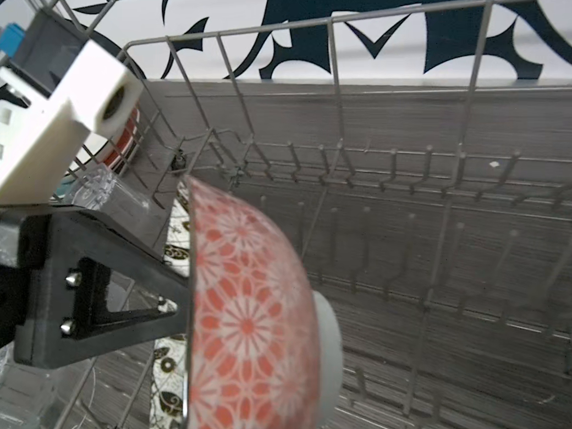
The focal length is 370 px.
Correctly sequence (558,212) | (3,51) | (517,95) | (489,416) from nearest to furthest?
(3,51) → (489,416) → (558,212) → (517,95)

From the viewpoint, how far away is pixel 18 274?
0.141 m

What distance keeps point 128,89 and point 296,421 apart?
154 millimetres

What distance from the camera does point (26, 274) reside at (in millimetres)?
145

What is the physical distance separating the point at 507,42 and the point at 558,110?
90 mm

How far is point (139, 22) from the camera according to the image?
63.2 centimetres

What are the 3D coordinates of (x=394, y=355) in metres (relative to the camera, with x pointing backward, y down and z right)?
(-0.320, 0.111, 0.088)

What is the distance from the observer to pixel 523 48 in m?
0.464

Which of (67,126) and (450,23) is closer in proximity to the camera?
(67,126)

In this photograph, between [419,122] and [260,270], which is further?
[419,122]

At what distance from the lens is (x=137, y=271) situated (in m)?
0.162

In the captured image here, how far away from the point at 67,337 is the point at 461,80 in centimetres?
49.8

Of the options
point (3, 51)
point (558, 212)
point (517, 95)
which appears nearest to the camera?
point (3, 51)

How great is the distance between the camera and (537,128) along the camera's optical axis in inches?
16.67

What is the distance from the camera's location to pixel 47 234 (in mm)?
147

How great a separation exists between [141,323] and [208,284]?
0.089 m

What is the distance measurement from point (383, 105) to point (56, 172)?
0.414 meters

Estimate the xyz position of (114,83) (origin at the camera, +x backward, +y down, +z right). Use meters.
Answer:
(-0.156, -0.053, -0.076)

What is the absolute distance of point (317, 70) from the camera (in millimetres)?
568

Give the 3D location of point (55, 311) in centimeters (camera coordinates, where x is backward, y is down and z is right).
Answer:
(-14.8, 4.0, -10.3)

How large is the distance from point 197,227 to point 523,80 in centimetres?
47.7

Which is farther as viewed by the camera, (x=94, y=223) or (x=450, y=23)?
(x=450, y=23)

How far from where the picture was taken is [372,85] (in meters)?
0.525
